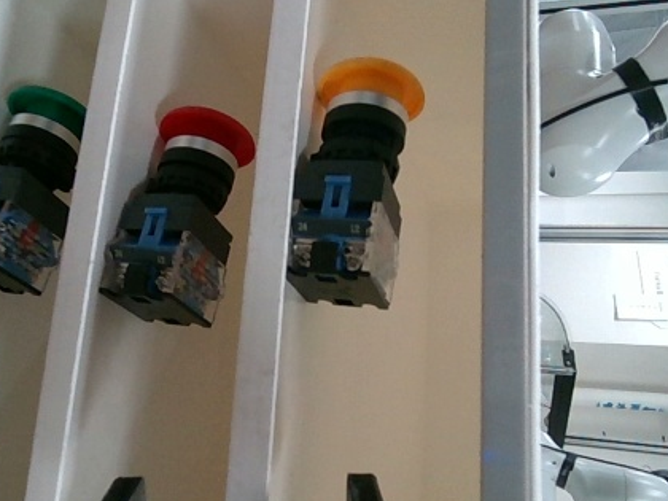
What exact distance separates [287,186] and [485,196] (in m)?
0.055

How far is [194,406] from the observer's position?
22.7 centimetres

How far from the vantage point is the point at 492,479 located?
13.7 centimetres

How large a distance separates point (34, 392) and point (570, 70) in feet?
2.072

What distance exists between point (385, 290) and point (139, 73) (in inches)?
4.66

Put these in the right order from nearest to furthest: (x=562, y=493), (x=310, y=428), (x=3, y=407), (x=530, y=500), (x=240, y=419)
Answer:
(x=530, y=500) → (x=240, y=419) → (x=310, y=428) → (x=3, y=407) → (x=562, y=493)

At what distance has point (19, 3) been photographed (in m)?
0.247

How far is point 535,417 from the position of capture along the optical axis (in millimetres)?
139

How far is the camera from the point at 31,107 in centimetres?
23.2

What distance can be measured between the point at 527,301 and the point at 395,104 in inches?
3.57

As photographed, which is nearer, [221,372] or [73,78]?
[221,372]

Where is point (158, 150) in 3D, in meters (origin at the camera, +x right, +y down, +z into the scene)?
(-0.067, -0.038, 0.230)

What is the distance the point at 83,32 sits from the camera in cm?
27.2

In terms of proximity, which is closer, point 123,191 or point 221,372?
point 123,191

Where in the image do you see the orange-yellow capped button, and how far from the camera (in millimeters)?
(365, 172), 191 millimeters

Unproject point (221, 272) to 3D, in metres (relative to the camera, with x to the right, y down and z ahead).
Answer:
(-0.042, 0.008, 0.225)

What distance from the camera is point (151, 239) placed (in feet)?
0.672

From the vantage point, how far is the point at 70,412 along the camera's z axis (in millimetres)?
180
